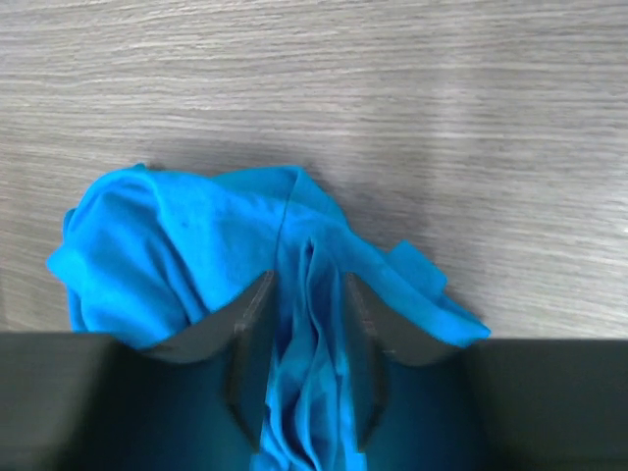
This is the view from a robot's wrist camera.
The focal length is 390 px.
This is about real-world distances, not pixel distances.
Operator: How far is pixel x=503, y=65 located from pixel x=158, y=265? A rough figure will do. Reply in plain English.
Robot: It's about 16 cm.
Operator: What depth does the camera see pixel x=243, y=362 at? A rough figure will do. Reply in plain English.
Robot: Its depth is about 7 cm.
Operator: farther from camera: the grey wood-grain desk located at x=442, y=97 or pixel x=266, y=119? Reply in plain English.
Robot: It would be pixel x=266, y=119.
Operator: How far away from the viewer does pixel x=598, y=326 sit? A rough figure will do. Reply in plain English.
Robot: Somewhere near 15 cm.
